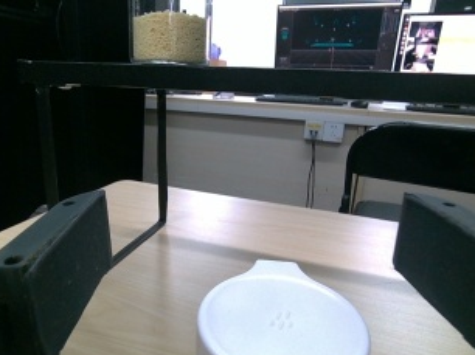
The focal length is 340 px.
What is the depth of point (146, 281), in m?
0.359
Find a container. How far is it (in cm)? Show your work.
Position in the image: (278, 324)
Edges: (197, 316), (360, 316)
Size in pixels = 360 - 197 = 163 px
Physical size ≈ 5.9 cm
Distance = focal length * physical size / size in pixels = 340 * 5.9 / 163 = 12.3 cm
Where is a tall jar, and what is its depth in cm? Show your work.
Position in the image: (169, 22)
Edges: (131, 32), (210, 32)
Size in pixels = 210 - 131 = 79 px
Physical size ≈ 5.5 cm
Distance = focal length * physical size / size in pixels = 340 * 5.5 / 79 = 23.7 cm
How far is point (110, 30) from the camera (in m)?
1.392
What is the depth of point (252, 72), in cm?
20.4
